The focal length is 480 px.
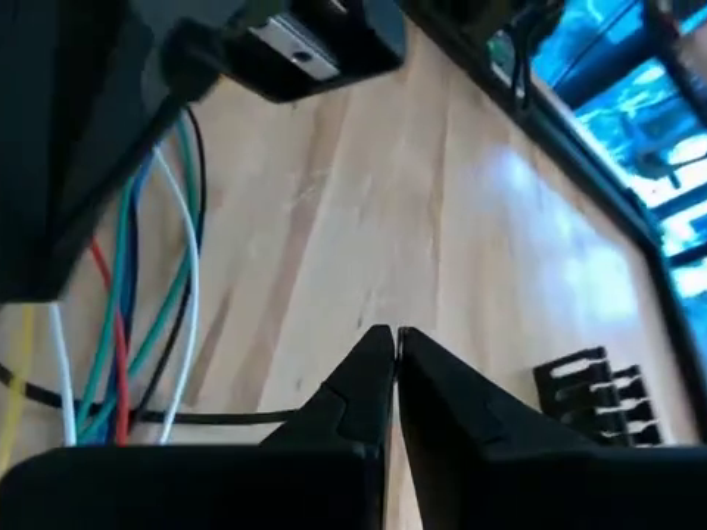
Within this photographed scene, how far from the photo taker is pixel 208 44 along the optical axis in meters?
0.093

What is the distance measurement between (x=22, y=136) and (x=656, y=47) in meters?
2.448

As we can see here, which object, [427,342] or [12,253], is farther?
[427,342]

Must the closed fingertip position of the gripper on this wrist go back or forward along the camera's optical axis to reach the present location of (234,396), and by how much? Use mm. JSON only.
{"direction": "forward", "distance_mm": 59}

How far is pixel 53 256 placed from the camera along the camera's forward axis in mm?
74

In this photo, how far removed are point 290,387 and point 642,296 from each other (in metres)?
0.473

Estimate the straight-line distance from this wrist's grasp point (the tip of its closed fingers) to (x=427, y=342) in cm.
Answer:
1.6

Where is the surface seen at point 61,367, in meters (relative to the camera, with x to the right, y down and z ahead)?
(-0.085, 0.030, 0.137)

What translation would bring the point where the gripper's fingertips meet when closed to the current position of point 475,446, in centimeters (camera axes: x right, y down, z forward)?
(0.5, 0.4, -5.0)

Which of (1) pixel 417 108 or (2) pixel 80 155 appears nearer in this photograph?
(2) pixel 80 155

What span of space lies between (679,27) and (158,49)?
7.765 feet

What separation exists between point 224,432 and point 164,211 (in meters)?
0.085

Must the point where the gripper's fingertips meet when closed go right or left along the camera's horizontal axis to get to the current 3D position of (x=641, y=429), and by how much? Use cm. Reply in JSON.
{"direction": "right", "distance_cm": 16.5}

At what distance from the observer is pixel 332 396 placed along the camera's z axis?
0.069 meters

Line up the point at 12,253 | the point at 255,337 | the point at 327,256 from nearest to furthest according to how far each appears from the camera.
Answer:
the point at 12,253 < the point at 255,337 < the point at 327,256

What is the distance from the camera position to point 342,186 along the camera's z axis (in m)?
0.258

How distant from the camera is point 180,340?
0.537 feet

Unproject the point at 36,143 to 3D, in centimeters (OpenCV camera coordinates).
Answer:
(-4.7, -1.8, 6.9)

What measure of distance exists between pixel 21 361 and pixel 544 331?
306mm

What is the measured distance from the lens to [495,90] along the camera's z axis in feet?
1.507

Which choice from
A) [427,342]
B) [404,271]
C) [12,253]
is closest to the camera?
[12,253]

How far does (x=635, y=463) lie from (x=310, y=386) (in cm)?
16.4

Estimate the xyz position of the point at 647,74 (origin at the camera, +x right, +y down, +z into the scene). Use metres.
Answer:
(1.354, -0.879, 2.188)

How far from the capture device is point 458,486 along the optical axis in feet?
0.211

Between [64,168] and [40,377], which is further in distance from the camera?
[40,377]

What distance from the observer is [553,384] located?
0.291 metres

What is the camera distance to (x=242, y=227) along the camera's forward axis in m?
0.202
